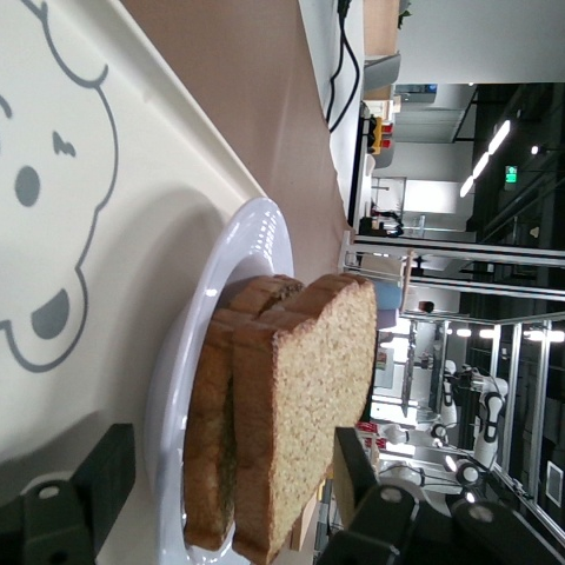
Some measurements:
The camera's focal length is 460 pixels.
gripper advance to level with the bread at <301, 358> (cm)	4
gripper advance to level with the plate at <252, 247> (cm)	8
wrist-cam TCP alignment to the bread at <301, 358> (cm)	right 3 / up 3
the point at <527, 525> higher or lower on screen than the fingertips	lower
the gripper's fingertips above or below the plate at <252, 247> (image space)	below
